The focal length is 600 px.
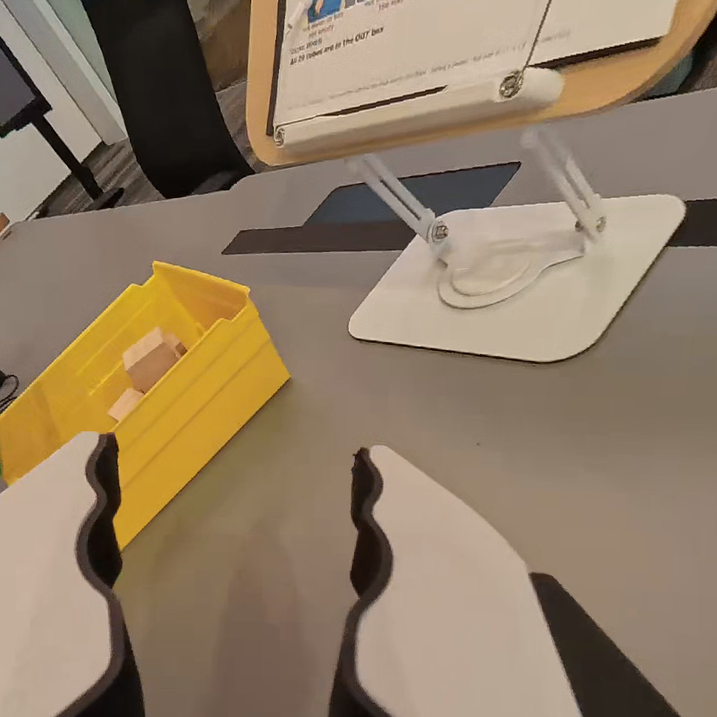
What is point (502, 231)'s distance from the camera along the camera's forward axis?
23.56 inches

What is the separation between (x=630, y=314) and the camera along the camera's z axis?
46.9 cm

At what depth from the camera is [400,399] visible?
0.50 meters

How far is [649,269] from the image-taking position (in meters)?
0.49

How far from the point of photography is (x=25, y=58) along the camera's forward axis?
4984 millimetres

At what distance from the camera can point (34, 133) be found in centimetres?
507.6
